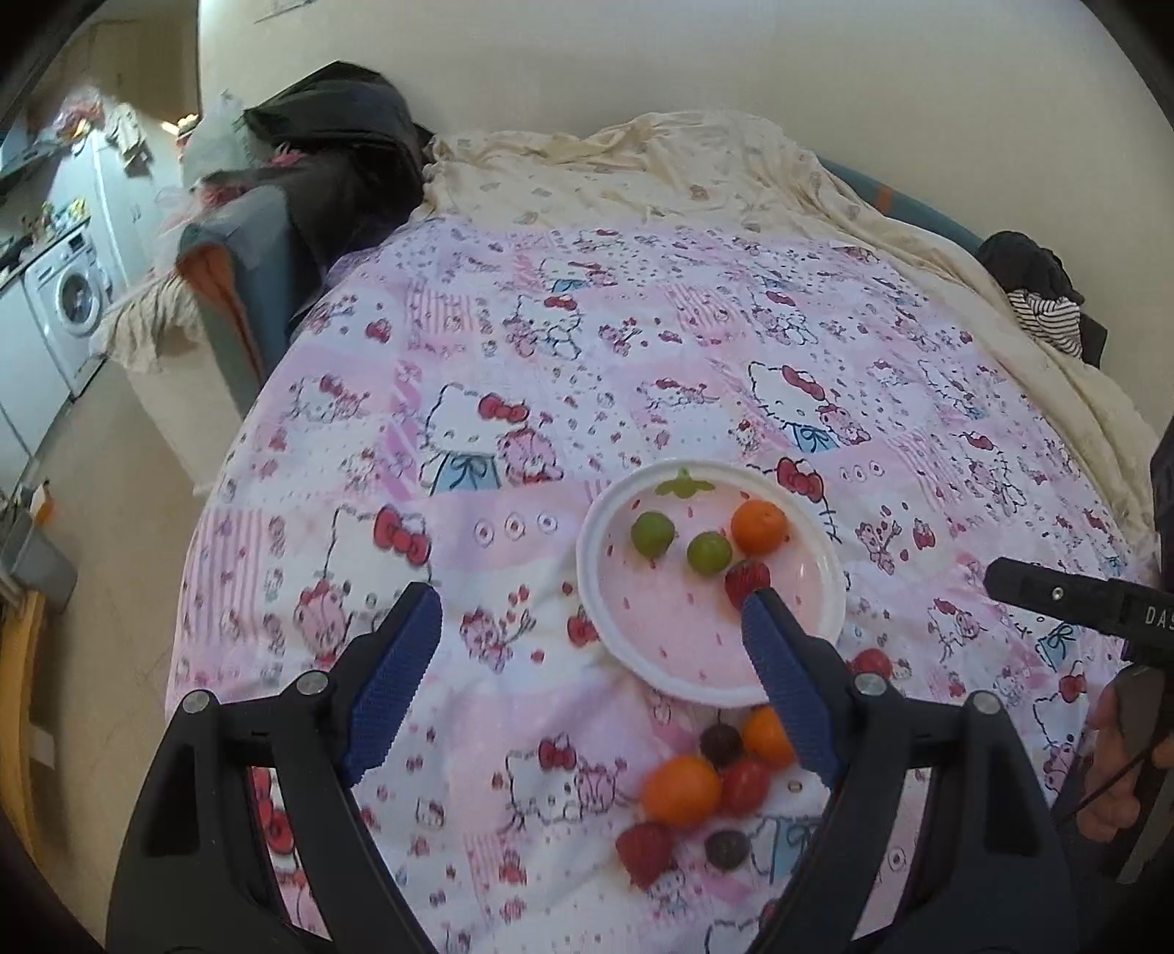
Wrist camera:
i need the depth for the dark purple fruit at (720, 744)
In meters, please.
0.218 m
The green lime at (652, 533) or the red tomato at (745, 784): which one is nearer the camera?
the red tomato
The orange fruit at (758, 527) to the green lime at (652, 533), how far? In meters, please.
0.079 m
